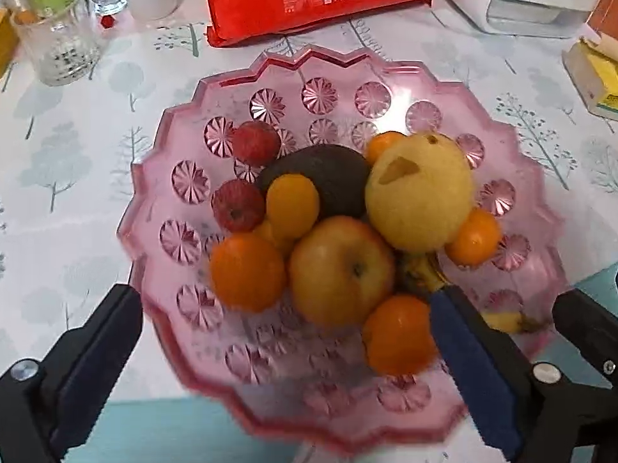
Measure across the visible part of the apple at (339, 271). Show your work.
True size ≈ 6.2 cm
Edge pixels: (299, 312), (377, 234)
Apparent size = √((377 - 299)² + (312 - 234)²) = 110 px
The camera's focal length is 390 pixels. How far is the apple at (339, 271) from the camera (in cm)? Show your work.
Depth = focal length · true size / apparent size = 390 · 6.2 / 110 = 22.0 cm
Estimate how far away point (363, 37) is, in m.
0.422
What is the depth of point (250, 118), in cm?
28.8
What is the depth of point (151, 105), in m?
0.351
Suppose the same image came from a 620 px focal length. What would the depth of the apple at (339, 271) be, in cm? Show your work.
Depth = focal length · true size / apparent size = 620 · 6.2 / 110 = 34.9 cm
